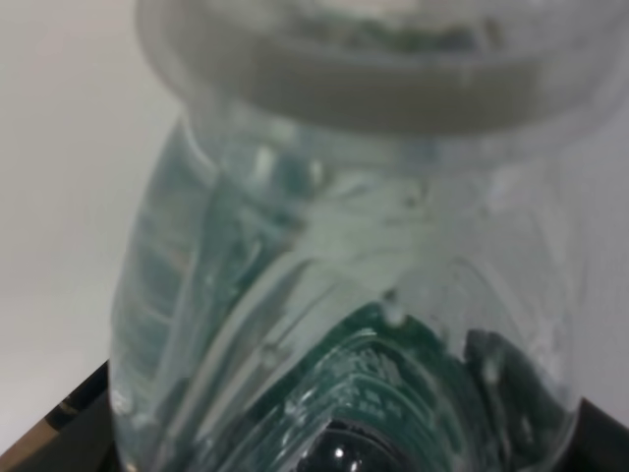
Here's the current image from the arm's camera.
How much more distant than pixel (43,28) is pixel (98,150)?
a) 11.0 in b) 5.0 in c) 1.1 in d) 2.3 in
d) 2.3 in
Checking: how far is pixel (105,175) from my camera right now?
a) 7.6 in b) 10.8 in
b) 10.8 in
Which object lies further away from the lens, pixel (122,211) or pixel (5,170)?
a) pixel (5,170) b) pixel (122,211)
b) pixel (122,211)
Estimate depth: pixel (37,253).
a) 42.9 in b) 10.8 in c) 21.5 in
b) 10.8 in
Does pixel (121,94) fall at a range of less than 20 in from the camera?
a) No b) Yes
b) Yes
